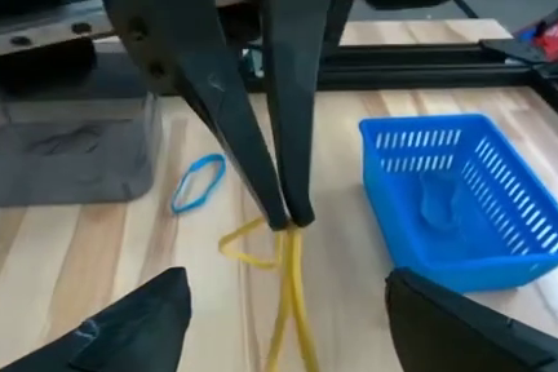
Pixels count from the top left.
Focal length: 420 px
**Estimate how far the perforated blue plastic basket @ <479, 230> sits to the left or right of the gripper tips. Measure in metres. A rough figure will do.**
0.17 m to the right

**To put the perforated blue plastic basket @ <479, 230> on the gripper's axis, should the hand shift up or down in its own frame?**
down

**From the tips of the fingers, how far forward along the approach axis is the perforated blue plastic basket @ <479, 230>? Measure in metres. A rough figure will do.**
0.22 m

